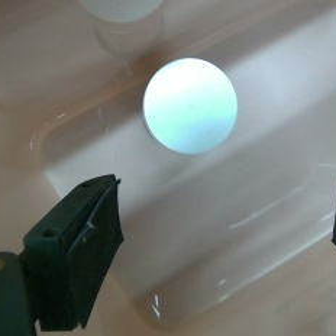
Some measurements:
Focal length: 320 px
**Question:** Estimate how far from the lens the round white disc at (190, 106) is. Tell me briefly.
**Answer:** I'd say 133 mm.

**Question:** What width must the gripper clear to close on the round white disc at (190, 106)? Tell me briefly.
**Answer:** Something like 40 mm.

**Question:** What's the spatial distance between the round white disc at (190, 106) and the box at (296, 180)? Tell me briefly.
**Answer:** Around 104 mm, point to point.

